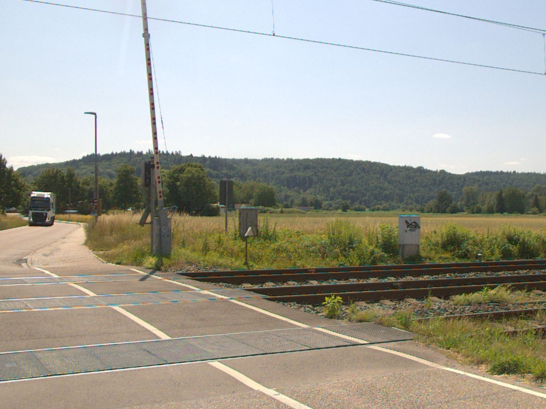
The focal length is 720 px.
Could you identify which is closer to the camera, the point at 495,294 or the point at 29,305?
the point at 29,305

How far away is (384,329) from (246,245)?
503 inches

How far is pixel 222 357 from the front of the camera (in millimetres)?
8132

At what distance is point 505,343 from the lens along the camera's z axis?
8.16 meters

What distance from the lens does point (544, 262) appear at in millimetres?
23955

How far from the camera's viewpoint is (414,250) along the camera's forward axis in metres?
25.4

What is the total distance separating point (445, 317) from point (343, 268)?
993cm

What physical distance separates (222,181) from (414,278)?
28.5ft

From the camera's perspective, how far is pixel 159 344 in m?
9.05

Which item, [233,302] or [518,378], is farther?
[233,302]

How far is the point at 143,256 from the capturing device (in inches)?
815

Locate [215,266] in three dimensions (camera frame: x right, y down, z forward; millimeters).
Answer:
(-1610, 1682, 20411)

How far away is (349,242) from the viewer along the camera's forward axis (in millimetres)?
24938

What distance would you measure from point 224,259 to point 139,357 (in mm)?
13062

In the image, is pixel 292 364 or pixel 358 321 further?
pixel 358 321

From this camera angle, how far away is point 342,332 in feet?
32.4

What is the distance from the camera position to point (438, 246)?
1047 inches

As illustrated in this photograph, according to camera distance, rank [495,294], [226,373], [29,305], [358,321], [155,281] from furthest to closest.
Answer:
[155,281], [495,294], [29,305], [358,321], [226,373]

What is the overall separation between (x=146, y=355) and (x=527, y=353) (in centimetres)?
425

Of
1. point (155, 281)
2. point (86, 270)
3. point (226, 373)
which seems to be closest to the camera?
point (226, 373)

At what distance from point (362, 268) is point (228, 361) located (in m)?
13.2

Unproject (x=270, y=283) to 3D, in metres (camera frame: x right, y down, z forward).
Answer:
(-0.05, 1.82, 17.49)

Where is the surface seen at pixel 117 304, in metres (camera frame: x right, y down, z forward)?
(-2.59, 1.60, 12.14)
